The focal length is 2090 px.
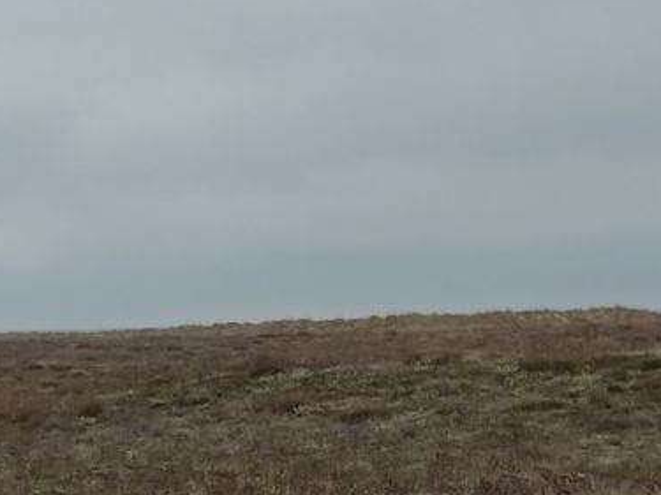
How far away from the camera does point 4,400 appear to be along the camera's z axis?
27.1m

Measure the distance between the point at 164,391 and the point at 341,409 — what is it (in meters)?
3.81

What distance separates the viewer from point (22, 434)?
23555 mm

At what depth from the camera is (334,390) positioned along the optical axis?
2661 centimetres

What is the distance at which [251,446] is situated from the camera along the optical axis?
21.2 meters

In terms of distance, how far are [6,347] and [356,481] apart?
25.6m

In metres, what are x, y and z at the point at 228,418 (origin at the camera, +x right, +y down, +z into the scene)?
(-1.22, 2.01, 24.60)

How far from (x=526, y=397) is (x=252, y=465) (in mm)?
5836

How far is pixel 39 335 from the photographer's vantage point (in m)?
53.7

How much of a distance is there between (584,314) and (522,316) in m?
2.76

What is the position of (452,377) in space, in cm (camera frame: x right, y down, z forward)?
(151, 166, 2689)

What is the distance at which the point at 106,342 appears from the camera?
4294cm

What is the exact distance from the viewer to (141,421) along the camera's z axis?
24326mm

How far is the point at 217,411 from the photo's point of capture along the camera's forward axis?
2537 centimetres

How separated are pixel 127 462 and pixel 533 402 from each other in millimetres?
5470

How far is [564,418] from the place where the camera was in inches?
874

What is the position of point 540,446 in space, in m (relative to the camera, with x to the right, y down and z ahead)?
(1.92, 1.86, 19.77)
